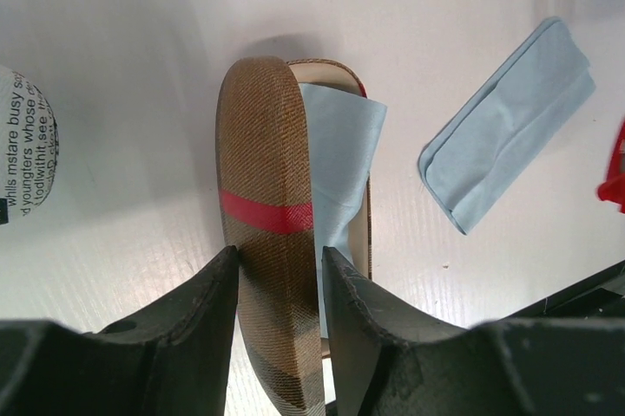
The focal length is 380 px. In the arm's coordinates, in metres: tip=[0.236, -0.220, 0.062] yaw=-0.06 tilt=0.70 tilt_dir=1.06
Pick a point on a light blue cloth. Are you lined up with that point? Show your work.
Light blue cloth: pixel (488, 143)
Going straight down, the gripper lands at: (279, 254)
Error right in the picture ≈ 0.159 m
Error up in the picture ≈ 0.035 m
Picture right, in the arm's axes = (cos(yaw), sin(yaw)) = (cos(-0.06), sin(-0.06)) = (0.998, -0.060)
Picture up, in the arm's axes = (-sin(yaw), cos(yaw)) = (0.060, 0.998)
Move = error right × picture right + error up × picture up = 0.159 × (0.998, -0.060) + 0.035 × (0.060, 0.998) = (0.161, 0.025) m
Goal = tip + move = (0.236, -0.220) + (0.161, 0.025) = (0.397, -0.195) m
Distance to move = √(0.161² + 0.025²) = 0.163 m
Lined up (within 0.02 m)? 0.163 ≥ 0.02, so no
